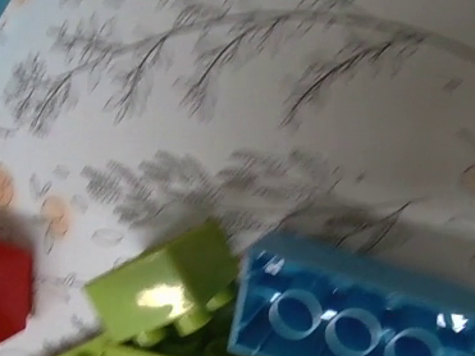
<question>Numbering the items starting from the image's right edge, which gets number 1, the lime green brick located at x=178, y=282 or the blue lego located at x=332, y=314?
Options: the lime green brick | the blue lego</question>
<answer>the blue lego</answer>
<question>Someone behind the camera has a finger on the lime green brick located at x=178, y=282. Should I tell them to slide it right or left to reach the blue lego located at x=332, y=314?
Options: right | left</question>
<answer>right</answer>
